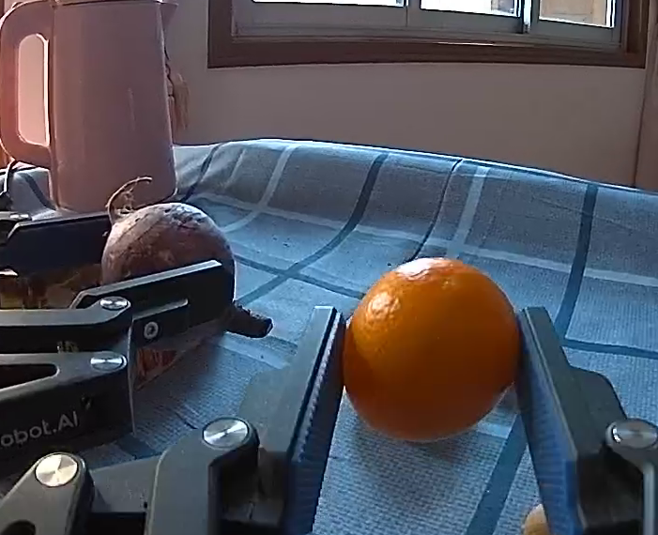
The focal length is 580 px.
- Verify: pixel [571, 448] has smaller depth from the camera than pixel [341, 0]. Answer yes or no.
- yes
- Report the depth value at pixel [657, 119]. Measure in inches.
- about 82.5 inches
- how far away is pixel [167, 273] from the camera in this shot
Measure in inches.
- about 6.5 inches
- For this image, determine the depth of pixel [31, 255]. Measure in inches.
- about 7.2 inches
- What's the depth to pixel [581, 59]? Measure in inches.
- about 73.5 inches
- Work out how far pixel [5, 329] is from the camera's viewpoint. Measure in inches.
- about 4.8 inches
